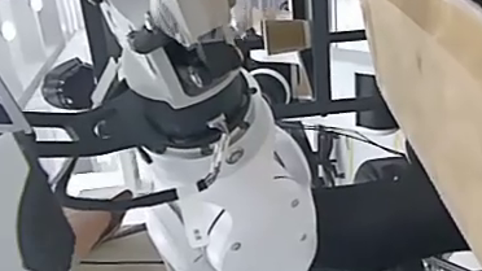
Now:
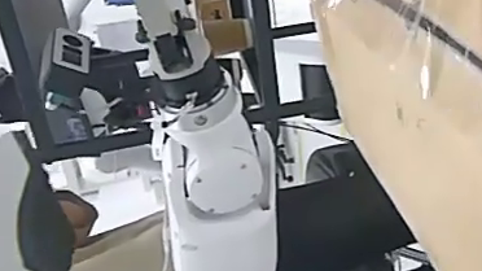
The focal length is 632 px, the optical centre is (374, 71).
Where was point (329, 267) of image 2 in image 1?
[366, 265]
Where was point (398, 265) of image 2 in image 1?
out of view
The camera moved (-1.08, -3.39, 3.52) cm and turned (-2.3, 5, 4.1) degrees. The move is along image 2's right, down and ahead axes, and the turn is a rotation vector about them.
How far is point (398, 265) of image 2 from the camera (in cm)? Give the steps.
Same point in image 1: out of view, so can't triangulate
Depth by eye ≈ 96.8 cm
